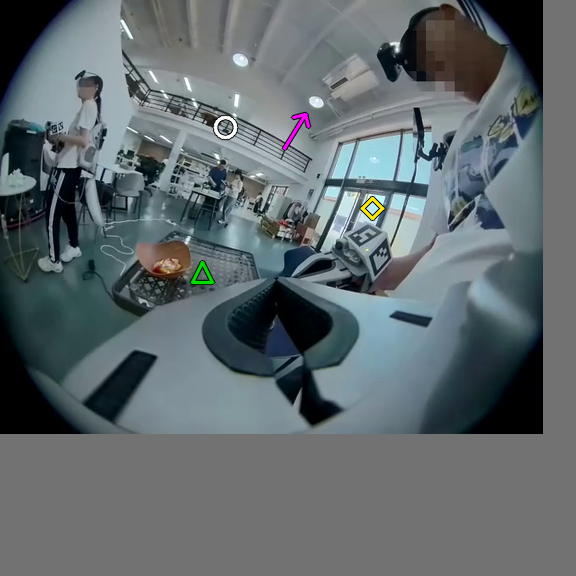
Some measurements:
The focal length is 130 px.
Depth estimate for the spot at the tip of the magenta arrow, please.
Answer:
4.61m, roughly.
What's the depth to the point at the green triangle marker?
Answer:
Roughly 0.57m.
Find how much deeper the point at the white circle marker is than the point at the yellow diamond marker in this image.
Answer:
The point at the white circle marker is farther by 1.31m.
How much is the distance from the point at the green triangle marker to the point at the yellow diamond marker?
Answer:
Looks like 3.85m.
